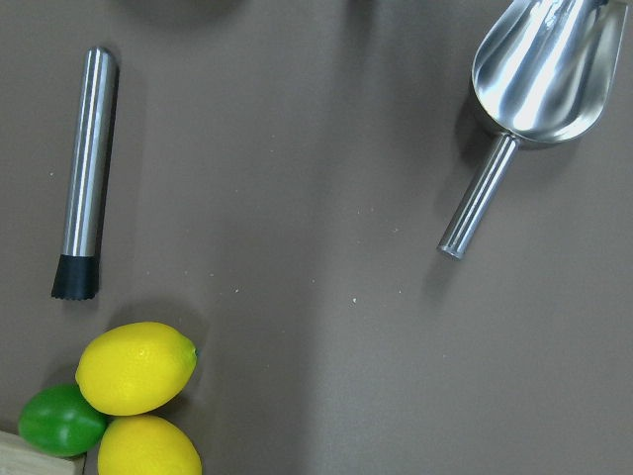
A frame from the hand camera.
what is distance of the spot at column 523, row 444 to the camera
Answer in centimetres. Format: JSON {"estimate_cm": 36.0}
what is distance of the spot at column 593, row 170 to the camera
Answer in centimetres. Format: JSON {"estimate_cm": 35.6}
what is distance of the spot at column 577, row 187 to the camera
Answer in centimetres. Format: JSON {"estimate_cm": 35.7}
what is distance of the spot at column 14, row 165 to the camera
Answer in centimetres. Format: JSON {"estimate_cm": 39.6}
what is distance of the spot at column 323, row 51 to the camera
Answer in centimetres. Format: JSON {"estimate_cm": 37.4}
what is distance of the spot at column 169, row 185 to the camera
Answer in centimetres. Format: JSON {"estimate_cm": 38.4}
